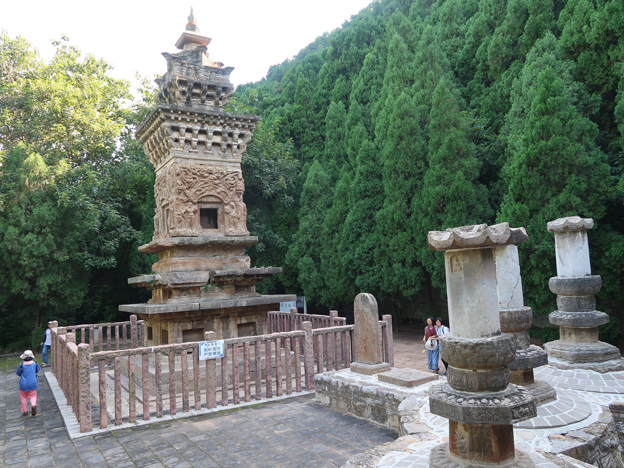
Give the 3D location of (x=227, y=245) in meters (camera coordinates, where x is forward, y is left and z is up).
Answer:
(8.88, 1.76, -0.25)

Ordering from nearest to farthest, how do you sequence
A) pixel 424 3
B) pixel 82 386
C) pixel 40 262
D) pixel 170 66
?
pixel 82 386, pixel 170 66, pixel 40 262, pixel 424 3

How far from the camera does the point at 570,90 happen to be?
1086 cm

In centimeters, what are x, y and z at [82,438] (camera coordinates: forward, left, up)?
(542, 294, -262)

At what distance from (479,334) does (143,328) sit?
10.4 metres

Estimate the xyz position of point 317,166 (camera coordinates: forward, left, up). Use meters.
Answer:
(17.57, -0.22, 2.78)

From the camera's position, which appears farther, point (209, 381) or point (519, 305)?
point (209, 381)

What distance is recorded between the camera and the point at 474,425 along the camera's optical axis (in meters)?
3.08

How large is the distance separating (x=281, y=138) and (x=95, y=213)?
926 cm

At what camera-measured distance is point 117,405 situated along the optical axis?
581cm

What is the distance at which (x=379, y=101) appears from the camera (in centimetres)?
1571

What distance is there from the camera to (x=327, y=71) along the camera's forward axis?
20.1m

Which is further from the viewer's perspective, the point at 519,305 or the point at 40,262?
the point at 40,262

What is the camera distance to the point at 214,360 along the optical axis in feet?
21.6

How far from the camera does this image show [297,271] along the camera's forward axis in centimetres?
1740

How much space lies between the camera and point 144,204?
18.7 meters

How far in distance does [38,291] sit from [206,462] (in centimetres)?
1210

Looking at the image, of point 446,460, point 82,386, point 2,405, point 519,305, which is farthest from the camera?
point 2,405

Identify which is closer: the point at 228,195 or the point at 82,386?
the point at 82,386

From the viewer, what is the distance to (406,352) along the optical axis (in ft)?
40.4

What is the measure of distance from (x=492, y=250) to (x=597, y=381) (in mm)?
3892

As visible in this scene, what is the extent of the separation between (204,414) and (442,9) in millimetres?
16854

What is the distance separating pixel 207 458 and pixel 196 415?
1565 mm
